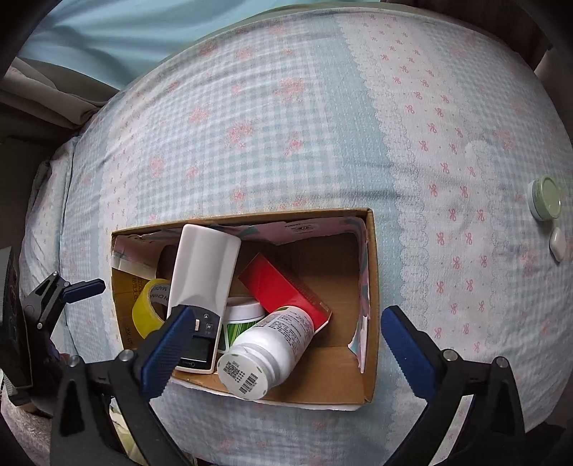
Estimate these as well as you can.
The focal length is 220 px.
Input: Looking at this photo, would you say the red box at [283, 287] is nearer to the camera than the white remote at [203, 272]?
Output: No.
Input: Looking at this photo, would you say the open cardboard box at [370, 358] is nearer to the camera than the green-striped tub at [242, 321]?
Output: Yes.
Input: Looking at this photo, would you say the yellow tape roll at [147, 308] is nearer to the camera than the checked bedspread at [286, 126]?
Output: Yes.
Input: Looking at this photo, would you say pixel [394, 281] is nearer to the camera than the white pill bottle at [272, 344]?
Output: No.
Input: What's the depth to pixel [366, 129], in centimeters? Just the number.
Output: 24.7
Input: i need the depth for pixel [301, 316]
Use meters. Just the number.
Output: 0.205
